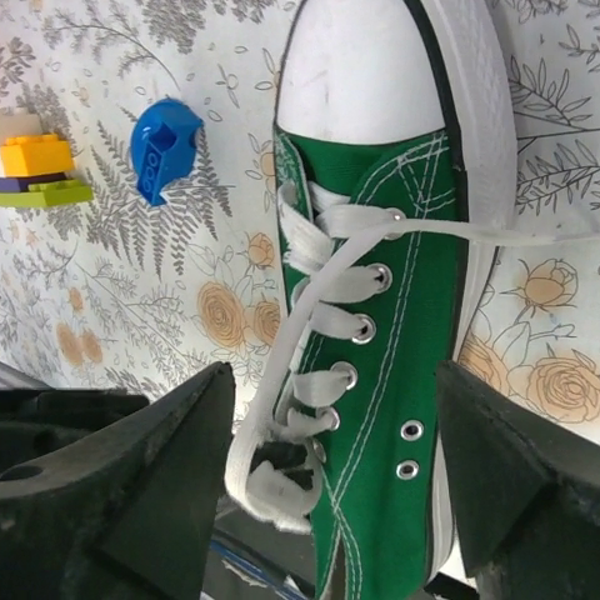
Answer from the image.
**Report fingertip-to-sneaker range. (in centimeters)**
7.3 cm.

